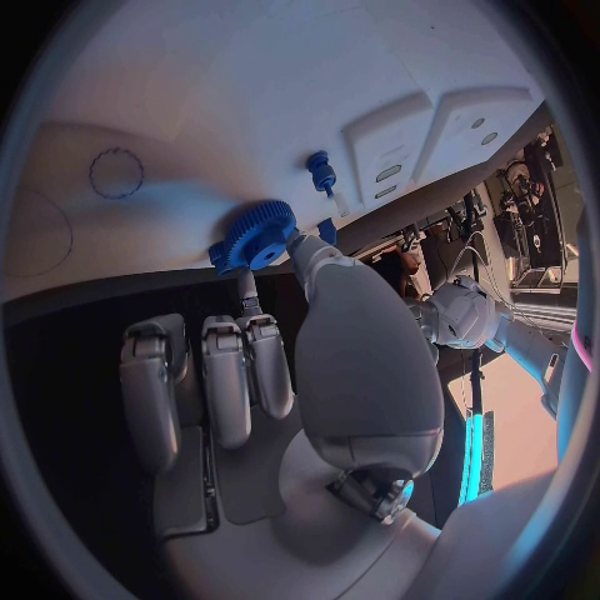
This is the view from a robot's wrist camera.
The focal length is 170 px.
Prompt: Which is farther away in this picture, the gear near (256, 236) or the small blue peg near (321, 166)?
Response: the gear

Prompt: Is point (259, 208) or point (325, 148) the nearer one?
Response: point (325, 148)

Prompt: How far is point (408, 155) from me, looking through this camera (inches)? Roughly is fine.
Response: 4 inches

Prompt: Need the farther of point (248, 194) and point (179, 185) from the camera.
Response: point (248, 194)

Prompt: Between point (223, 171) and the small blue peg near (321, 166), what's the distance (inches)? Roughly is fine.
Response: 2 inches

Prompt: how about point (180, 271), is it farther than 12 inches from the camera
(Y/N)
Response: N

